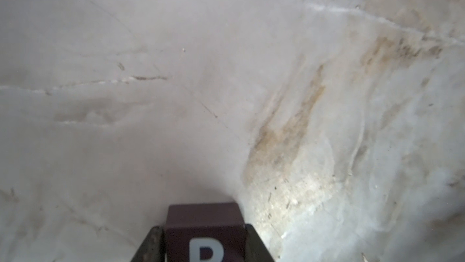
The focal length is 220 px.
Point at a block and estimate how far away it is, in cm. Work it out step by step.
Pixel: (204, 229)
Edge pixels: (166, 251), (244, 248)
Span in pixels = √((244 − 166)² + (251 − 248)²) = 78 px
Physical span ≈ 2.9 cm
Distance = focal length × physical span / span in pixels = 220 × 2.9 / 78 = 8.2 cm
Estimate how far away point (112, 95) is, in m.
0.09
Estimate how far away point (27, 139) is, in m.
0.09
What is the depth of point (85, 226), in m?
0.09
